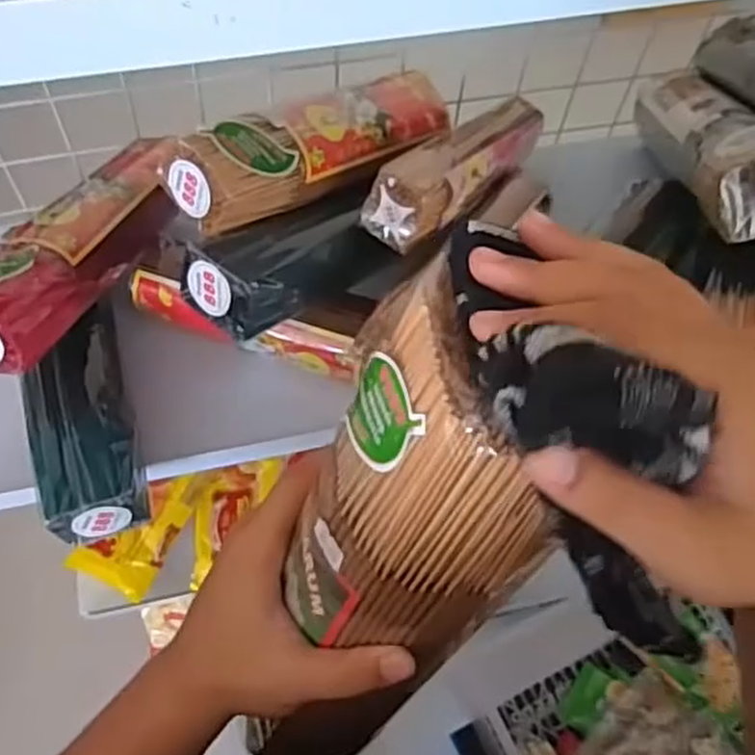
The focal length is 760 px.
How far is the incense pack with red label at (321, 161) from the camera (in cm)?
59.2
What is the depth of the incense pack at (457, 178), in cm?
65.3
